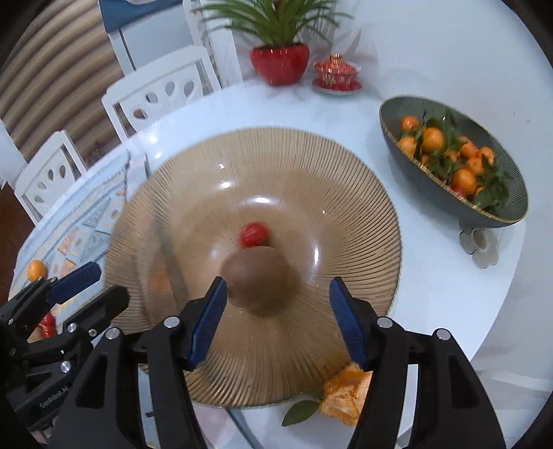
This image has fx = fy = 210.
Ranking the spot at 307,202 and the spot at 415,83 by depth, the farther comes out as the spot at 415,83.
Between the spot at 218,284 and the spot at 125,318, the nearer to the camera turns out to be the spot at 218,284.
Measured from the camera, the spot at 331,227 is 212 millimetres away.
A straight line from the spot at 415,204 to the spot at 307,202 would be 150 millimetres long.
